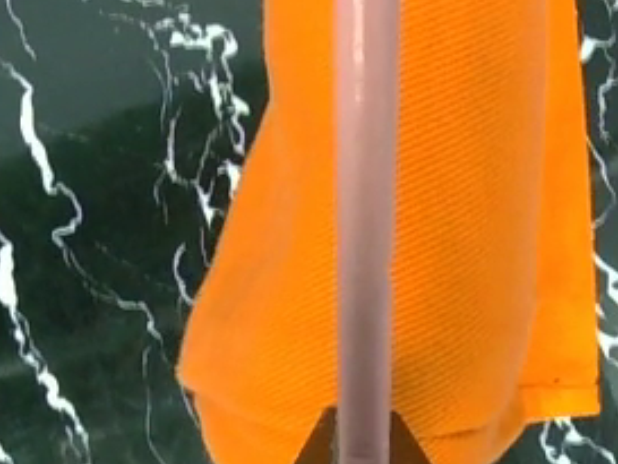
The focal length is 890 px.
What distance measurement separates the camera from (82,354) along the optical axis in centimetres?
41.6

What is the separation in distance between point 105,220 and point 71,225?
1.6 cm

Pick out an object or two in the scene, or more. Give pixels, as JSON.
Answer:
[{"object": "pink hanger", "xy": [370, 100]}]

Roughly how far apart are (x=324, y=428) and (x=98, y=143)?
32.1cm

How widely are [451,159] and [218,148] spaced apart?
26.7 centimetres

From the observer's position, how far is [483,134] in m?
0.161

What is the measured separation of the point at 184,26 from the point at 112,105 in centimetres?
5.0

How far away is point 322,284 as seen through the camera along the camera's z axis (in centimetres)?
15.7

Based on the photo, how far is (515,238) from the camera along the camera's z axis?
0.541ft

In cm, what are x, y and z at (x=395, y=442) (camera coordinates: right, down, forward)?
(1.2, 2.9, 12.0)

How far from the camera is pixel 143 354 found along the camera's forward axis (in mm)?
413

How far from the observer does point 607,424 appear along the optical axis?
0.384m

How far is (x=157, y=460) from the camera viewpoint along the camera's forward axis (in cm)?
40.7

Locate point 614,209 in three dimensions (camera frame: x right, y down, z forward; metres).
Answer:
(0.138, -0.010, 0.392)

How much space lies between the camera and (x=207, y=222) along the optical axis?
415mm
